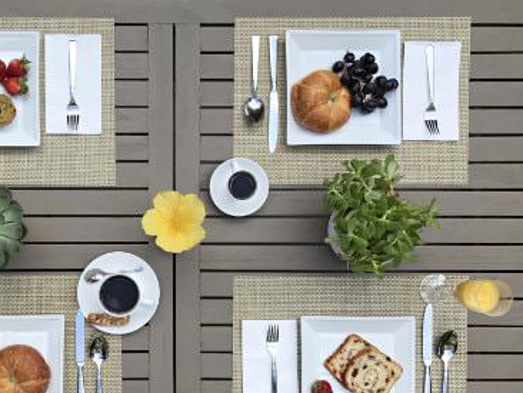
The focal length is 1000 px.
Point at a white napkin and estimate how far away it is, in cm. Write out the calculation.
Pixel: (440, 90)
Opposite edges: (430, 140), (432, 42)
Apparent span = √((432 - 430)² + (140 - 42)²) = 98 px
True span ≈ 19.1 cm
Distance from the camera = focal length × true span / apparent span = 1000 × 19.1 / 98 = 194.9 cm
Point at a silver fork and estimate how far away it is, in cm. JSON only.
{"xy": [273, 365], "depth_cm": 192.7}
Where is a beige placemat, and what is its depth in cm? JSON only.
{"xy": [5, 159], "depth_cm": 193.0}
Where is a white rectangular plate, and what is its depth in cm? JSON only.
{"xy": [383, 340], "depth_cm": 193.7}
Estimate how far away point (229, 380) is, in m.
1.94
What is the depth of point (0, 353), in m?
1.91
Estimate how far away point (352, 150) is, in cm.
193.0
